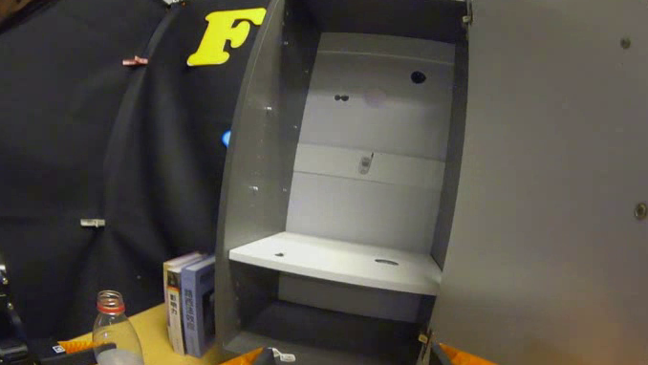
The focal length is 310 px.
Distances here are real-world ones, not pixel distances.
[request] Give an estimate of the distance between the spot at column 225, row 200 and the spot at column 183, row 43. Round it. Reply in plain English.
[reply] That's roughly 98 centimetres.
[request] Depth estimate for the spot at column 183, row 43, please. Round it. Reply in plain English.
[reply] Around 103 centimetres.
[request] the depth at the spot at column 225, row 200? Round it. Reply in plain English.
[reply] Close to 46 centimetres.
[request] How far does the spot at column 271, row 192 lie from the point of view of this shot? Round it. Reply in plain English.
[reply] The spot at column 271, row 192 sits about 61 centimetres away.
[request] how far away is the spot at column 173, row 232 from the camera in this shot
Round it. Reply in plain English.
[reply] Roughly 95 centimetres from the viewpoint.
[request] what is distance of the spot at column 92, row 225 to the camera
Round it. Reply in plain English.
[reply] The camera is 86 centimetres from the spot at column 92, row 225.
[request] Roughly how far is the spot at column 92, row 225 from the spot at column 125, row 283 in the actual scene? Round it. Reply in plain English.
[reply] Best guess: 28 centimetres.
